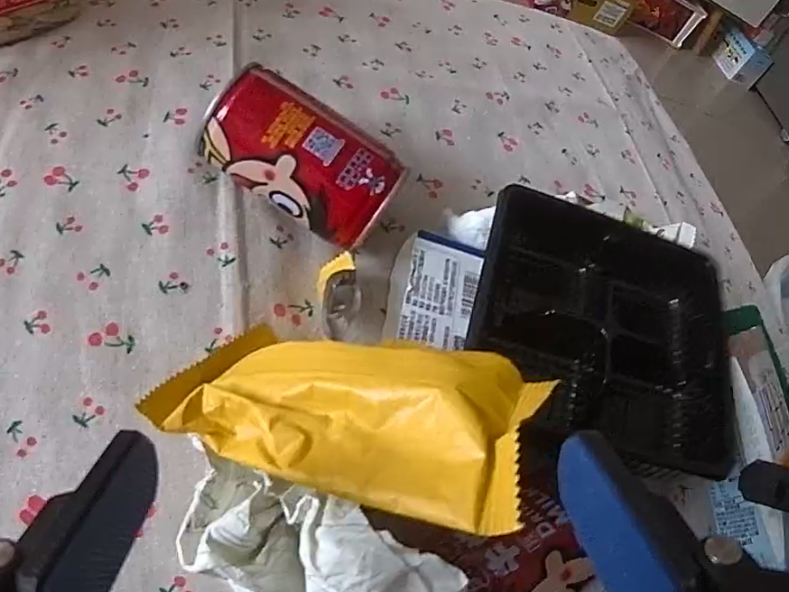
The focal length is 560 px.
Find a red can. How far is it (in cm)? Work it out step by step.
Pixel: (281, 143)
Opposite edges: (215, 99), (382, 211)
Apparent size = sqrt((382 - 215)^2 + (211 - 99)^2) = 201 px
Physical size: about 8.4 cm
Depth = focal length * physical size / apparent size = 560 * 8.4 / 201 = 23.4 cm
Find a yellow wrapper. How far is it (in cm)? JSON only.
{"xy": [396, 429], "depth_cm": 14.1}
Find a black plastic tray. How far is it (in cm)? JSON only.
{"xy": [592, 302], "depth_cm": 22.3}
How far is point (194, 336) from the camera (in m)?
0.213
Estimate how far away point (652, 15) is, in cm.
125.7
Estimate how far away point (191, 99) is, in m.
0.270
